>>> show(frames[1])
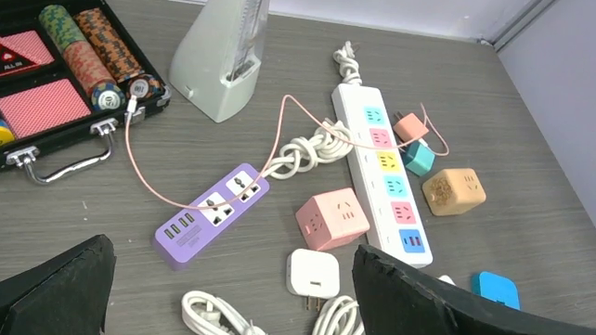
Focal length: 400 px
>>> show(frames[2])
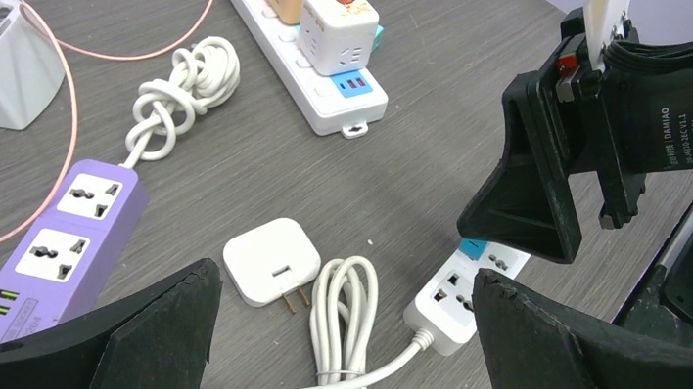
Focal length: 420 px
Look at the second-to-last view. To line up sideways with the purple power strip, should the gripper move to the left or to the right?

left

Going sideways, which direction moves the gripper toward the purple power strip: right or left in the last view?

left

